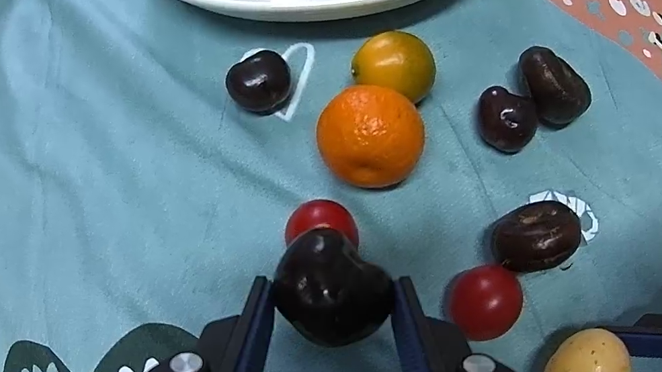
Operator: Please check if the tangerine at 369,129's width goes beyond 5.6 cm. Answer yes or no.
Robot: No
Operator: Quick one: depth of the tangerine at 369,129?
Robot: About 16.1 cm
